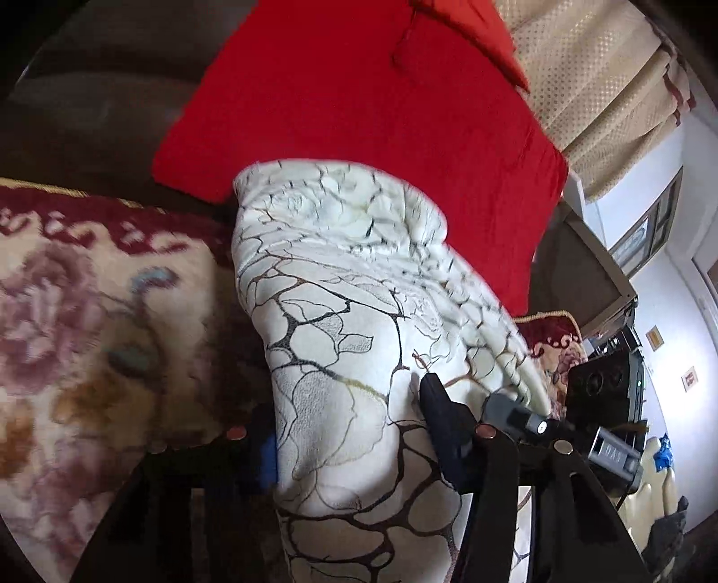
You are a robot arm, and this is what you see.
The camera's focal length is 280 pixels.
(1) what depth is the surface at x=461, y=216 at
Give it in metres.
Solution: 0.517 metres or so.
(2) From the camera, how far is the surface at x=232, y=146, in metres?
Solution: I'd say 0.281 metres.
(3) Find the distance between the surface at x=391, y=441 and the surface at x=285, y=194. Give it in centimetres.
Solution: Looks like 19.7 centimetres.
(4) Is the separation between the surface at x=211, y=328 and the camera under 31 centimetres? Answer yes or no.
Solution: Yes.
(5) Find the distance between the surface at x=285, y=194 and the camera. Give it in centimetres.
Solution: I'd say 20.8 centimetres.
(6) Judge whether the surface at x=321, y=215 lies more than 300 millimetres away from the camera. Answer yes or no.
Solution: No.
